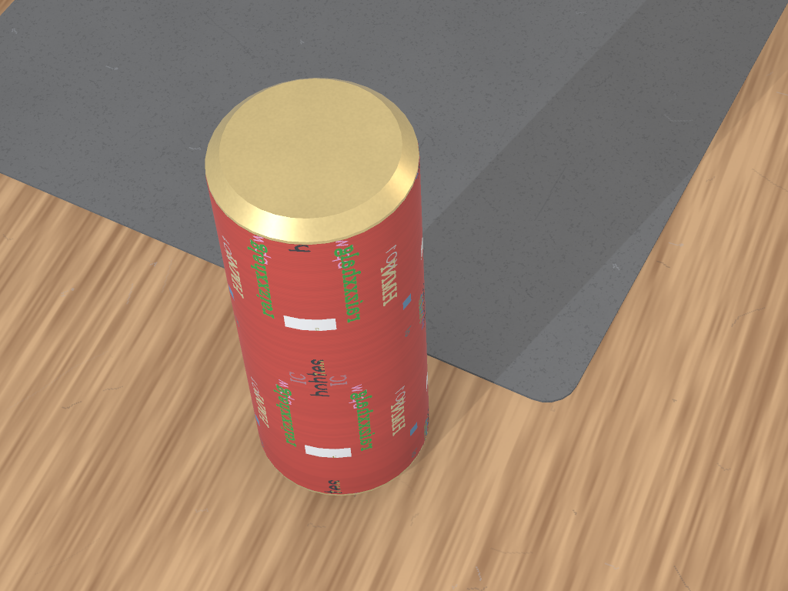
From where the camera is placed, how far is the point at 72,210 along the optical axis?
1.833ft

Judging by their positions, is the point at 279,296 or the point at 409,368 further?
the point at 409,368

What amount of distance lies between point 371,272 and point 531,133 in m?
0.186

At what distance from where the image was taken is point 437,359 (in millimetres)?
518

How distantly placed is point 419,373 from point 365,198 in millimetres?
89

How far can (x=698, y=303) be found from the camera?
20.73 inches

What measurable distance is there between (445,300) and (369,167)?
14.5 cm

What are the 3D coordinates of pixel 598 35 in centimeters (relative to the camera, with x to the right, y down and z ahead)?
(7.6, -9.6, 59.7)

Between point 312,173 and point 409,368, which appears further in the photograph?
point 409,368

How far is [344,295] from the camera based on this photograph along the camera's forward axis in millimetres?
402

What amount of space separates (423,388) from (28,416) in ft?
0.429

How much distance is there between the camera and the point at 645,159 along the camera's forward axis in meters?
0.561

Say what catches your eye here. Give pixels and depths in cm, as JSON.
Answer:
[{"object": "can", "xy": [326, 278], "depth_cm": 39.5}]

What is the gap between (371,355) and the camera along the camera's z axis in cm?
42.9

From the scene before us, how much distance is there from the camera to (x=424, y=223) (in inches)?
21.60

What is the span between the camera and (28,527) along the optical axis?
1.601 feet

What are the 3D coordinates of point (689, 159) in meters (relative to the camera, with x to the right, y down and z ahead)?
(0.103, -0.047, 0.561)

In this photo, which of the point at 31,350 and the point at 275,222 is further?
the point at 31,350
